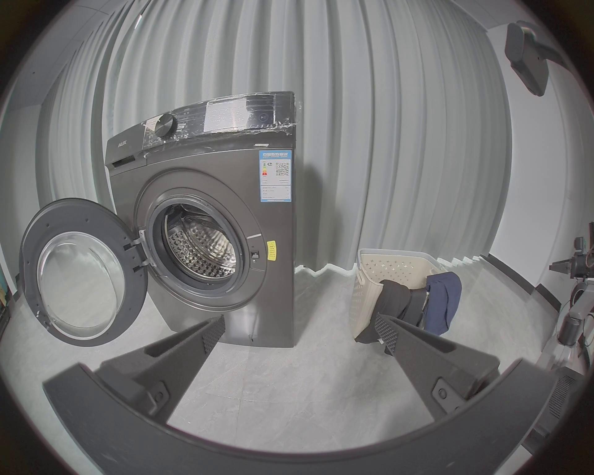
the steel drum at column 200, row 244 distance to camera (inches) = 27.5
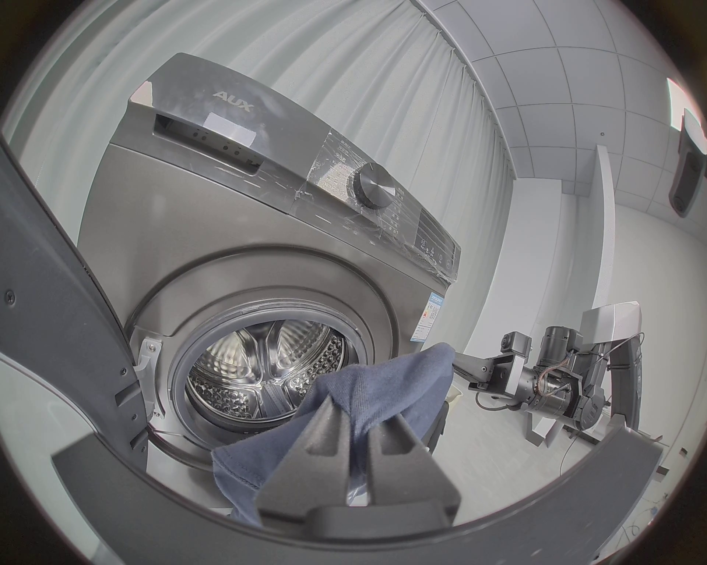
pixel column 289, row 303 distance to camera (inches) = 8.8
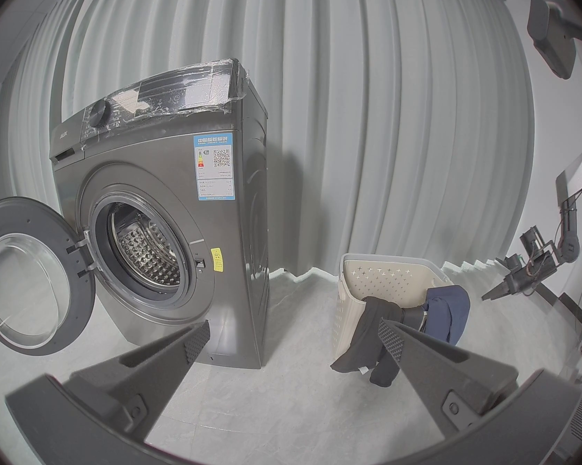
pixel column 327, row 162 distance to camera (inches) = 34.1
